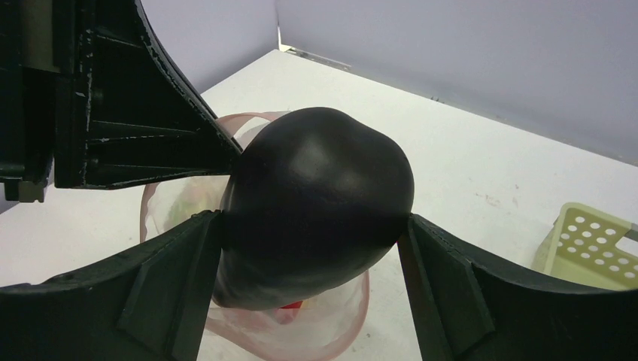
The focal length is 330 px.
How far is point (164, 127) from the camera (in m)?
0.14
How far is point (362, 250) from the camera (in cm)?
11.9
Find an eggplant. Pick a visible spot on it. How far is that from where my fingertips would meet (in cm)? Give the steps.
Where the fingertips would meet: at (309, 220), depth ≈ 14.9 cm
Eggplant: at (317, 199), depth ≈ 11.3 cm
Ahead = object depth - fingertip depth = 11.3 - 14.9 = -3.6 cm
Right of the fingertips ≈ 0.3 cm
Down from the fingertips ≈ -1.1 cm
Total distance = √(ahead² + right² + down²) = √((-3.6)² + 0.3² + (-1.1)²) = 3.8 cm
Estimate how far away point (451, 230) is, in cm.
44.5
